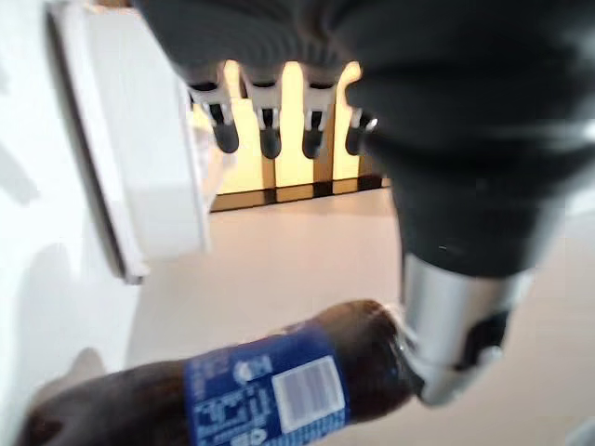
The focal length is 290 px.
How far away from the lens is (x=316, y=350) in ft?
0.463

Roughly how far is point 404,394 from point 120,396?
0.128 metres

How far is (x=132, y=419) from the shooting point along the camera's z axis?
119 millimetres

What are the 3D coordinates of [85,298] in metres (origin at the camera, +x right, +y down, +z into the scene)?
(-0.154, 0.042, 0.206)

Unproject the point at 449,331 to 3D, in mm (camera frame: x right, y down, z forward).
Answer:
(43, 27, 87)

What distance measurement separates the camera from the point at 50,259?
164 millimetres

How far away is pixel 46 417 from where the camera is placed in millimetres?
123

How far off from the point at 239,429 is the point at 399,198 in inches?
4.45

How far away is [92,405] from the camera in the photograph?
0.124 metres

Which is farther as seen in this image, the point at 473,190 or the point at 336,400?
the point at 336,400

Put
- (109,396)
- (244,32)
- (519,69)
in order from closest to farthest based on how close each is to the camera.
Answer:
(519,69) → (244,32) → (109,396)

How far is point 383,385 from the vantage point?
13.7 centimetres

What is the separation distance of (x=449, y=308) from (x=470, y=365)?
2.8 cm

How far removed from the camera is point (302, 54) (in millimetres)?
81

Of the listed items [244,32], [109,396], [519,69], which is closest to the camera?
[519,69]

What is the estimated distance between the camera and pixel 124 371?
0.139m

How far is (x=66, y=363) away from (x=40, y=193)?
3.86 inches

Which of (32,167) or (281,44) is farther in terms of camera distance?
(32,167)

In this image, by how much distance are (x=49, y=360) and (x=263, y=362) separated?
115 millimetres

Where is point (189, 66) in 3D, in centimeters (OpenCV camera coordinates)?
(-3.6, -5.4, 9.2)

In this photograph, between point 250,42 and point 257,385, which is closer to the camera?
point 250,42

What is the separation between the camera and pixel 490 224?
0.061 meters

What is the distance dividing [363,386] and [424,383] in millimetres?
36
